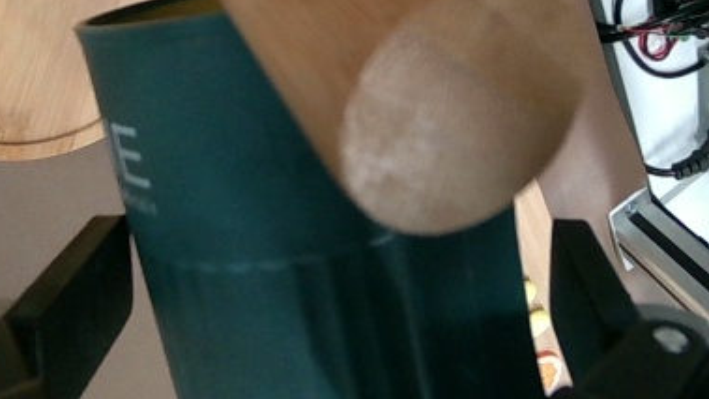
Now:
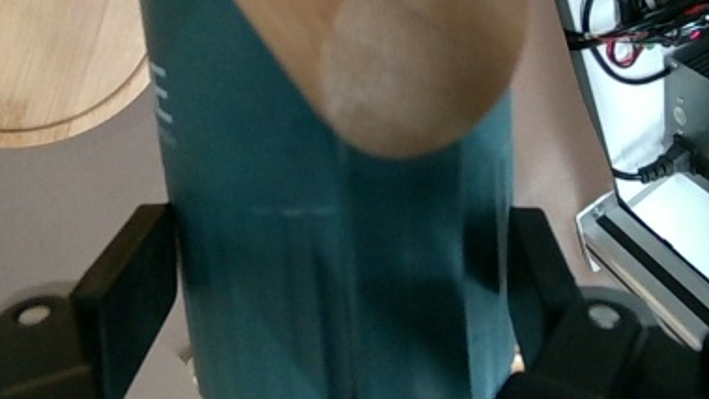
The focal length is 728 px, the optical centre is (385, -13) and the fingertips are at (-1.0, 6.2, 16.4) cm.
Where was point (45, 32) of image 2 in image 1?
[50, 42]
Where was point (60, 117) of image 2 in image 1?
[64, 129]
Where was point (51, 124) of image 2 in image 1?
[54, 137]
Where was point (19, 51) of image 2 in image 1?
[22, 62]
